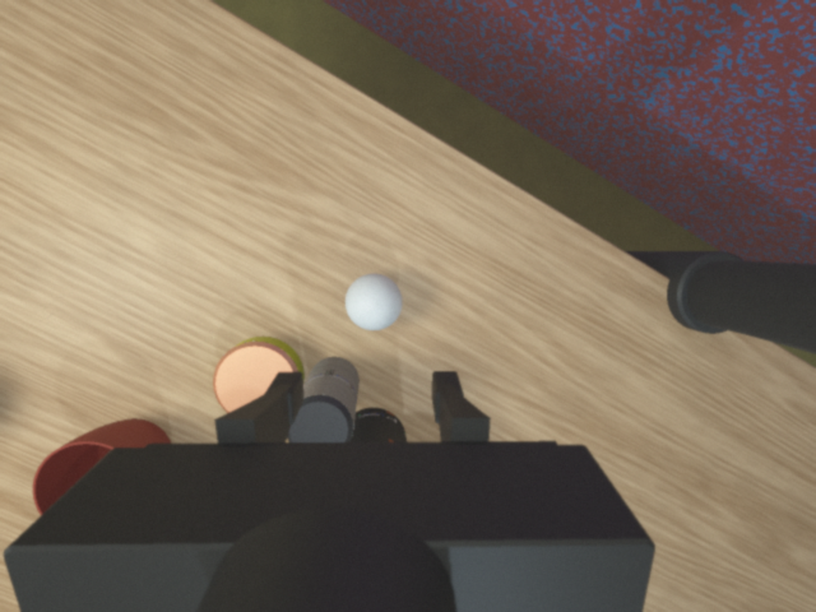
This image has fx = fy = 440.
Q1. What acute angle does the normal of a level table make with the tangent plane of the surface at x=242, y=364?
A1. Around 90 degrees

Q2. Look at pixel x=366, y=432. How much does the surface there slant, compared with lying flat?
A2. Around 90 degrees

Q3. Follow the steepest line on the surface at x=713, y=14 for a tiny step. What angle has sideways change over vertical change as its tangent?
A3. Around 0 degrees

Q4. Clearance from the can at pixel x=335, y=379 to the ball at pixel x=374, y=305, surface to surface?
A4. Around 0.043 meters

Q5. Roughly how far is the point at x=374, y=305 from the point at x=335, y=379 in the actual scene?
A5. Around 0.076 meters

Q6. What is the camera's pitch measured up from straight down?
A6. Around 8 degrees

